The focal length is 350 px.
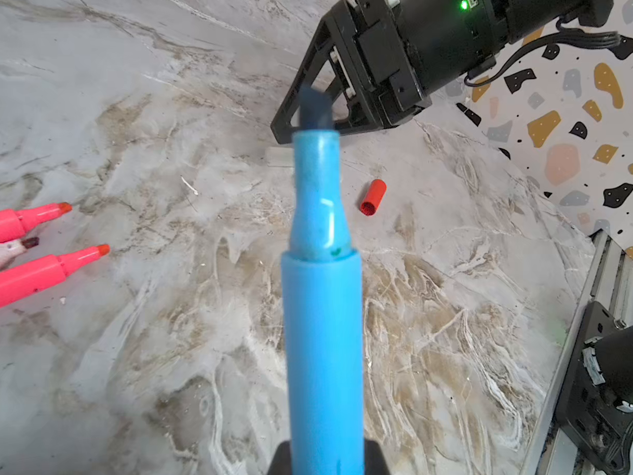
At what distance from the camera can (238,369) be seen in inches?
8.15

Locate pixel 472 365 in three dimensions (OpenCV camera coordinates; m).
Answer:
(0.132, 0.101, 0.282)

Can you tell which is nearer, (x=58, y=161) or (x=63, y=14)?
(x=58, y=161)

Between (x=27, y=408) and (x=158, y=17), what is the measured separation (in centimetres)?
35.0

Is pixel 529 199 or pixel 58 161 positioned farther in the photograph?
pixel 529 199

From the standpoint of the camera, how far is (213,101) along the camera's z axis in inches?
13.30

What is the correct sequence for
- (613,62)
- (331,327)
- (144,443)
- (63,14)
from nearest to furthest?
(331,327) < (144,443) < (63,14) < (613,62)

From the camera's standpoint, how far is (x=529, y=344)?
0.326 m

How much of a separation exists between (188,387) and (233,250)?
93 millimetres

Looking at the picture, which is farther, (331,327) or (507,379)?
(507,379)

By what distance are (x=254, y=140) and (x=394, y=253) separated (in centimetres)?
16.1

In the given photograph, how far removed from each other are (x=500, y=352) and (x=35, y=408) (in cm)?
32.9

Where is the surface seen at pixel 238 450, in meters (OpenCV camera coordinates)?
(-0.042, 0.107, 0.183)

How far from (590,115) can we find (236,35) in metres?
0.523

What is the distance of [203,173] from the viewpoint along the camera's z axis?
0.929ft

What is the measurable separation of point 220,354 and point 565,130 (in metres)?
0.618

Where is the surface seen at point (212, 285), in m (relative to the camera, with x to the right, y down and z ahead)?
(-0.067, 0.031, 0.232)

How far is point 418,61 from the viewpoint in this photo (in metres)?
0.222

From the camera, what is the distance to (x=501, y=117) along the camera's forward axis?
2.014 ft

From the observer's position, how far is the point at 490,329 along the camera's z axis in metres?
0.316

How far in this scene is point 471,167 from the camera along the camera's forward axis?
1.588 feet

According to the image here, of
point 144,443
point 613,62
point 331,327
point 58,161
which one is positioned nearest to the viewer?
point 331,327

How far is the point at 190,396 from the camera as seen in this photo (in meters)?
0.189
